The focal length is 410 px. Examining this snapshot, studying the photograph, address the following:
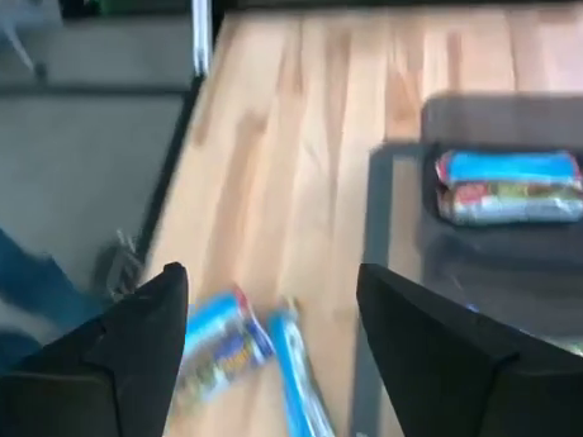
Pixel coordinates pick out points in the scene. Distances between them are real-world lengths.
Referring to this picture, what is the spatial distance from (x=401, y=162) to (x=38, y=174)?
5.186 feet

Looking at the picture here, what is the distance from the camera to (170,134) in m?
0.505

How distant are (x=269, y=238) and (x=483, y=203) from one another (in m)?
0.201

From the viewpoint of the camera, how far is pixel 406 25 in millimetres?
550

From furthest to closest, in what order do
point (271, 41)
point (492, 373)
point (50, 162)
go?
point (50, 162) > point (271, 41) > point (492, 373)

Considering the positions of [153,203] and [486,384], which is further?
[153,203]

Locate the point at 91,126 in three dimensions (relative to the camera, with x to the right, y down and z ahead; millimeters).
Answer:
(-837, -389, 1646)

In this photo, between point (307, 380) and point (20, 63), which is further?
point (20, 63)

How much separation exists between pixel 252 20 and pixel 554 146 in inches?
16.07

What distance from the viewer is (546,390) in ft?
0.183

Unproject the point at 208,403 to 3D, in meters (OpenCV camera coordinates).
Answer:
(-0.074, 0.163, 0.360)

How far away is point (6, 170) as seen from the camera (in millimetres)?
1582

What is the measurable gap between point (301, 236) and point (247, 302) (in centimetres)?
8.8

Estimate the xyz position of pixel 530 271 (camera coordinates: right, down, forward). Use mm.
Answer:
(205, 46, 383)

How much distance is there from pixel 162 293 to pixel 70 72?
2139 mm

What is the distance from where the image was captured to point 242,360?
357 millimetres

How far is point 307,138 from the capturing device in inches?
18.99

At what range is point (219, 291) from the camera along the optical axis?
0.405 meters

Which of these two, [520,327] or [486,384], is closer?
[486,384]

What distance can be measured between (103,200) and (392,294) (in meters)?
1.546

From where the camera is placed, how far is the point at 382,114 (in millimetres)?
488

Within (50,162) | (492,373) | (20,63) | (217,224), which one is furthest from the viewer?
(20,63)

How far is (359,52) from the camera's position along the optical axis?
537mm
